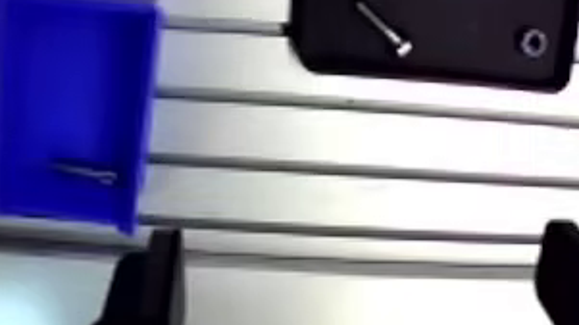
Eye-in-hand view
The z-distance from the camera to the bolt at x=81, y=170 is 518 mm.
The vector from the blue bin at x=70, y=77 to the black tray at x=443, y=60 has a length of 262 mm.
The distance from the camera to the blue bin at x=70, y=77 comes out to 499 mm.
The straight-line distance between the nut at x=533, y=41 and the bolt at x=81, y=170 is 337 mm.
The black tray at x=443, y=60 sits 510 mm from the camera.
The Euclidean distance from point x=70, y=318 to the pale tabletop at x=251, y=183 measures 184 mm.
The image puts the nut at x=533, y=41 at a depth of 503 mm.
